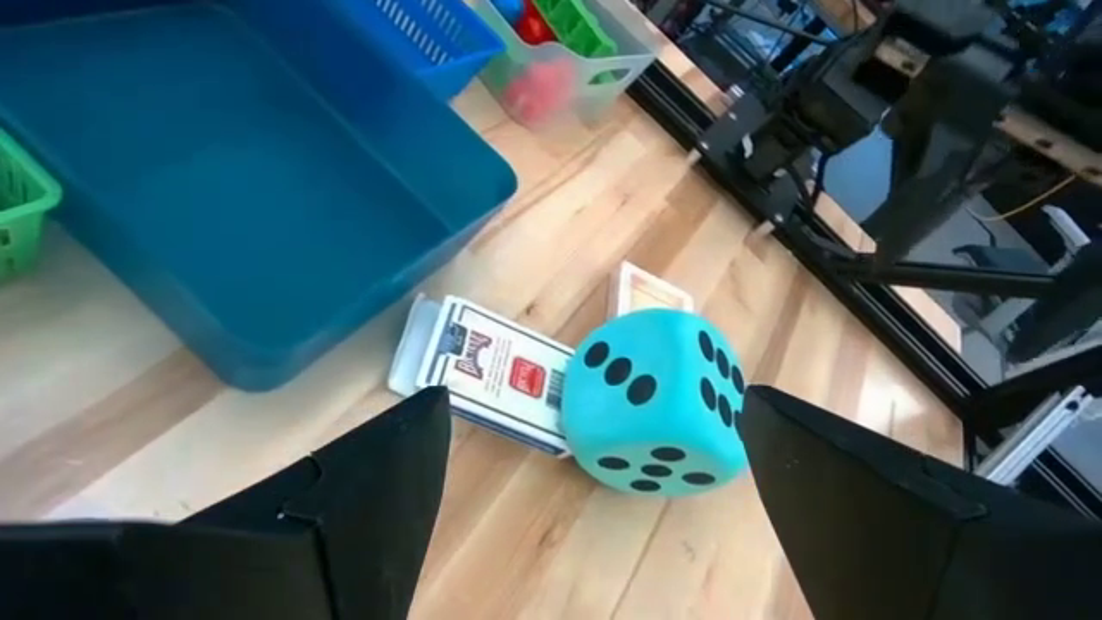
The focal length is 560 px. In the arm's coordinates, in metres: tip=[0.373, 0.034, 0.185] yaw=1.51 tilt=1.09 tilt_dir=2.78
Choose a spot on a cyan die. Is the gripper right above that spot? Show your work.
Cyan die: at (655, 400)
Going straight down, the gripper lands at: (363, 597)
Offset right in the image ≈ 0.102 m
Offset up in the image ≈ 0.081 m
Image right, in the arm's axes = (cos(yaw), sin(yaw)) = (cos(1.51), sin(1.51)) = (0.061, 0.998)
Image up, in the arm's axes = (-sin(yaw), cos(yaw)) = (-0.998, 0.061)
Move = offset right × image right + offset up × image up = 0.102 × (0.061, 0.998) + 0.081 × (-0.998, 0.061) = (-0.075, 0.107) m
Target = tip + move = (0.373, 0.034) + (-0.075, 0.107) = (0.298, 0.141) m
Length of the move = √((-0.075)² + 0.107²) = 0.131 m
Lined up (within 0.02 m)? 0.131 ≥ 0.02, so no
